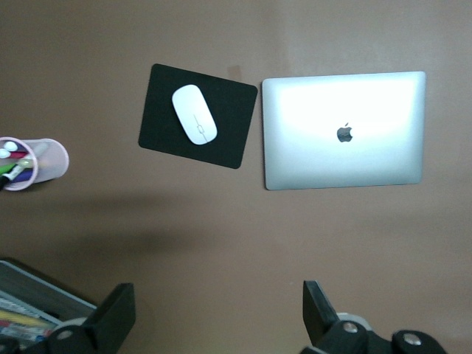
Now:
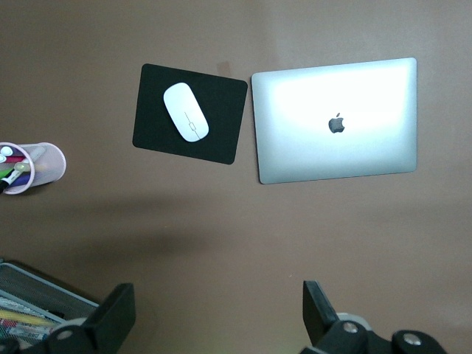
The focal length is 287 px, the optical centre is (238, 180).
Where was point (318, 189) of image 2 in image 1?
[323, 197]
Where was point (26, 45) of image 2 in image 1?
[33, 38]
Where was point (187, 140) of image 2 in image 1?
[194, 143]
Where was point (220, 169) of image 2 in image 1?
[226, 173]
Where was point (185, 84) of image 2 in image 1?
[195, 86]
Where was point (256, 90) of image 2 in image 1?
[266, 96]
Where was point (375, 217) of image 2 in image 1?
[377, 228]
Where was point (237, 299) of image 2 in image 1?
[236, 304]
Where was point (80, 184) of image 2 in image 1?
[82, 182]
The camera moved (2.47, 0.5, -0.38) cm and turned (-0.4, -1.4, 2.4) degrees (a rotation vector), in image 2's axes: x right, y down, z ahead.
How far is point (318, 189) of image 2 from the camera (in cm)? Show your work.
Match in image 1: (323, 197)
Lens distortion: small
Corrected for the turn = (323, 197) rotated by (0.4, 1.4, -2.4) degrees = (331, 191)
Parallax in x = 331 - 318 = 13 px
Pixels from centre = 331 - 238 = 93 px
Depth = (focal length * move right - pixels from centre * move ahead) / parallax = (287 * 2.47 - 93 * (-0.38)) / 13 = (708.89 - (-35.34)) / 13 = 744.23 / 13 = 57.2 cm
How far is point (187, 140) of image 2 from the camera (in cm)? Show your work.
Match in image 1: (194, 143)
Lens distortion: small
Corrected for the turn = (194, 143) rotated by (0.4, 1.4, -2.4) degrees = (200, 143)
Parallax in x = 200 - 187 = 13 px
Pixels from centre = 200 - 238 = -38 px
Depth = (focal length * move right - pixels from centre * move ahead) / parallax = (287 * 2.47 - (-38) * (-0.38)) / 13 = (708.89 - 14.44) / 13 = 694.45 / 13 = 53.4 cm
